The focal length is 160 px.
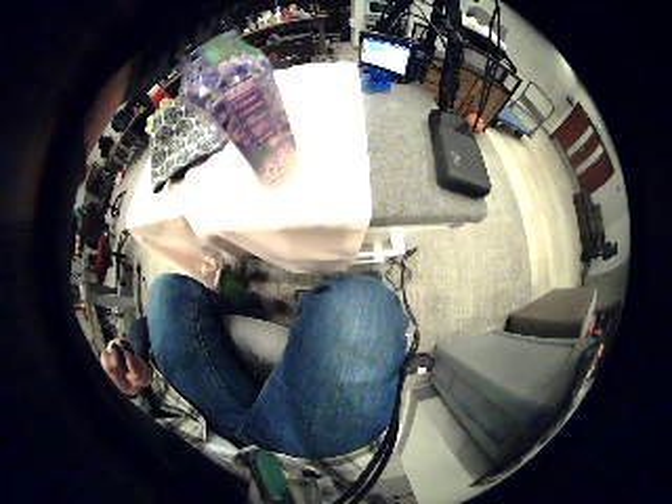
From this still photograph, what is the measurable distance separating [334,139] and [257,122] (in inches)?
4.57

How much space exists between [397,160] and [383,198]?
60 millimetres

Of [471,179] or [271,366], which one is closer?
[471,179]

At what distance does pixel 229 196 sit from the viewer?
175mm

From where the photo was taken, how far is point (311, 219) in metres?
0.162

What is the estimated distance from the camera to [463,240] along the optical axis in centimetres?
73.4

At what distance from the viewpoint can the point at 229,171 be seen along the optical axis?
18.5 cm

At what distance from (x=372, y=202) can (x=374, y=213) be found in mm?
12

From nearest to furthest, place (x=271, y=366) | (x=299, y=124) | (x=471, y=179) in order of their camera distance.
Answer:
(x=471, y=179) < (x=299, y=124) < (x=271, y=366)

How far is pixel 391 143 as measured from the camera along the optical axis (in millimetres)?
183

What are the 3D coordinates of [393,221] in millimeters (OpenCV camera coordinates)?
(60, -24, 174)

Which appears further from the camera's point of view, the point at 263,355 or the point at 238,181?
the point at 263,355

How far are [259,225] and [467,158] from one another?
257 millimetres

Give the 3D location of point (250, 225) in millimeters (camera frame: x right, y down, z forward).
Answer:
(-102, -19, 165)

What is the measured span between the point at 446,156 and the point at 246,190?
0.241m

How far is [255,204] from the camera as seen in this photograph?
0.553ft

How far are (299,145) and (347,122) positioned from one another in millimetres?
75

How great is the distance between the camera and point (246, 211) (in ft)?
0.550

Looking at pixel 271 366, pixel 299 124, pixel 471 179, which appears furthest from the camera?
pixel 271 366

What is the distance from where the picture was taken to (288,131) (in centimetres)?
12.0

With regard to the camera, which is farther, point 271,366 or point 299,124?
point 271,366

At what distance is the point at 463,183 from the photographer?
0.142 metres

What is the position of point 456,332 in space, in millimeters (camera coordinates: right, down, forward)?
(619, 483, 649)
